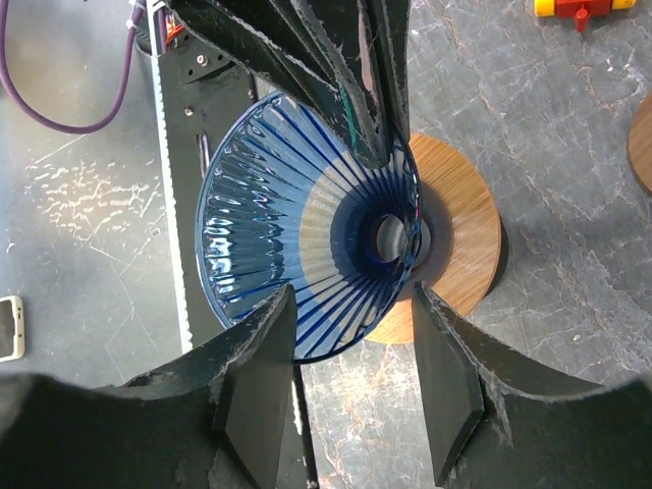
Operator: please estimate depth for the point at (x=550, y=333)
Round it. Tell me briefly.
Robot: Approximately 30 centimetres.
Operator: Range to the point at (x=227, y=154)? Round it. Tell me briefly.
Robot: Roughly 18 centimetres.
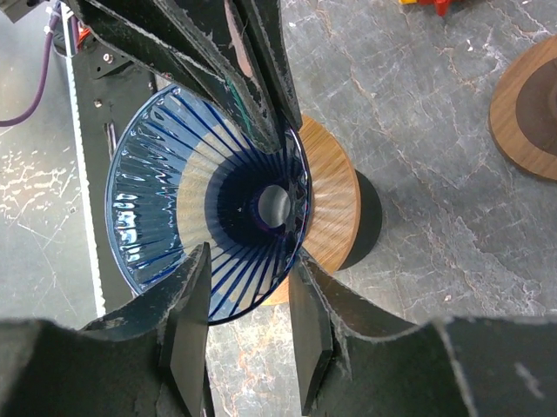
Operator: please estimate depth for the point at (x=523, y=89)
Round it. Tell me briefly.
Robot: Approximately 26 centimetres.
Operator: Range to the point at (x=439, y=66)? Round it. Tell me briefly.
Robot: Roughly 30 centimetres.
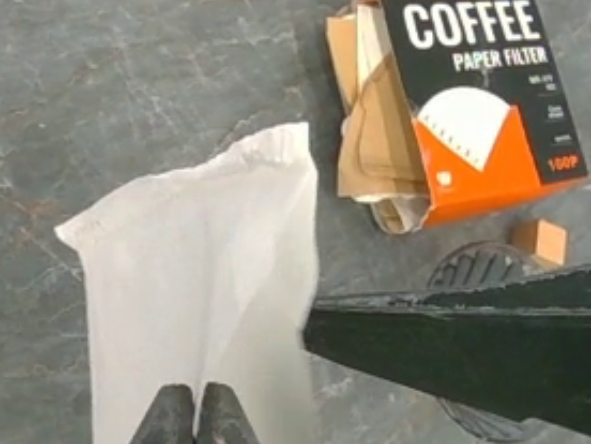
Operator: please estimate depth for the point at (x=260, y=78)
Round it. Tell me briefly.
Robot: Approximately 57 centimetres.
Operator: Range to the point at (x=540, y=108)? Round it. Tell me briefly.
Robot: Roughly 60 centimetres.
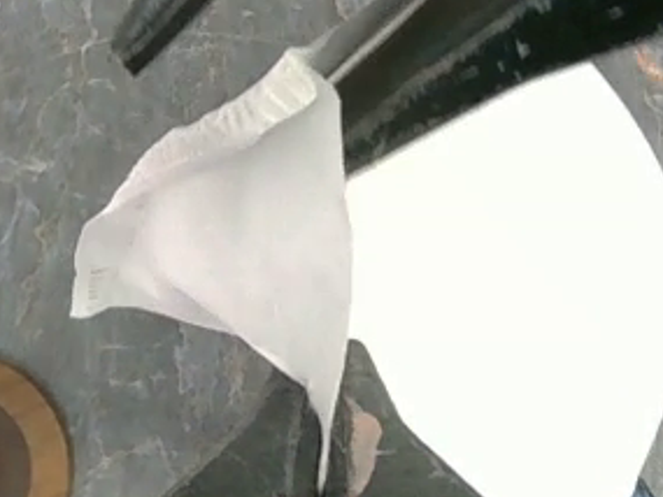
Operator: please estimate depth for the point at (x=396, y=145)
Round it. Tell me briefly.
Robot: Approximately 11 centimetres.
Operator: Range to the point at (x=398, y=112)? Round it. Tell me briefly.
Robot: Roughly 11 centimetres.
